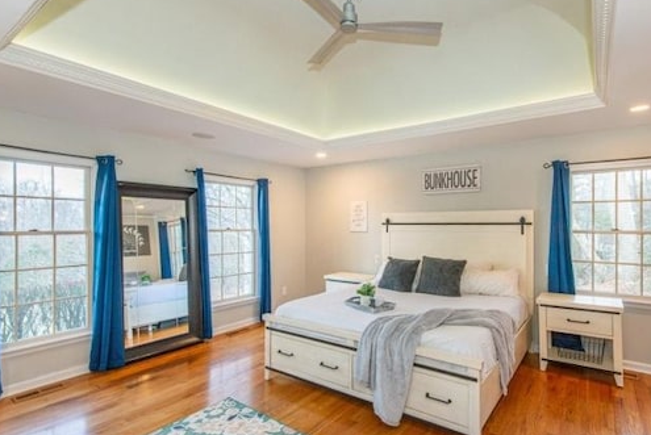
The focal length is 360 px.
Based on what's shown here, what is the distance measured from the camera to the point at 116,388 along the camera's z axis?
11.3 ft

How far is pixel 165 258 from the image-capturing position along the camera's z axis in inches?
177

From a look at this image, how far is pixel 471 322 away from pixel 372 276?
8.28 feet

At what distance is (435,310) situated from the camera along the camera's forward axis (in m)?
2.91

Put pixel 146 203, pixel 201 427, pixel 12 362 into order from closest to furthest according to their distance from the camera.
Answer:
1. pixel 201 427
2. pixel 12 362
3. pixel 146 203

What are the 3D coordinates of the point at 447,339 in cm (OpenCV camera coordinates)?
(84, 83, 238)

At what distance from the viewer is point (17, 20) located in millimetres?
2034

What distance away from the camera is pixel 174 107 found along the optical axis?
3.29 m

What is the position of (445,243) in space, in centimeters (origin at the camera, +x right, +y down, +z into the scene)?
(152, 33, 441)

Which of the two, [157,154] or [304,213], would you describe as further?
[304,213]

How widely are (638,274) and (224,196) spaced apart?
495 centimetres

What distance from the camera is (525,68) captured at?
3.18 meters

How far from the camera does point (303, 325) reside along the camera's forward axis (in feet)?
10.4

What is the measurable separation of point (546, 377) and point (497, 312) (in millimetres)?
972

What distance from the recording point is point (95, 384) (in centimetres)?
355

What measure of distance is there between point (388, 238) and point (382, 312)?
195 centimetres

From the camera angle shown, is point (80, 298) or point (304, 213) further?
point (304, 213)

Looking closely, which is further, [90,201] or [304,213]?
[304,213]

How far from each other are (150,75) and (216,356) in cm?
288

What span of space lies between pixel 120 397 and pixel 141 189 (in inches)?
81.6

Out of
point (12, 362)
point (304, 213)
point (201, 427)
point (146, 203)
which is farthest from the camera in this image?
point (304, 213)

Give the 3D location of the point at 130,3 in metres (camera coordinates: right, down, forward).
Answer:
(-1.44, -1.61, 2.90)

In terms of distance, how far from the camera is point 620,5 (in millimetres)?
1484
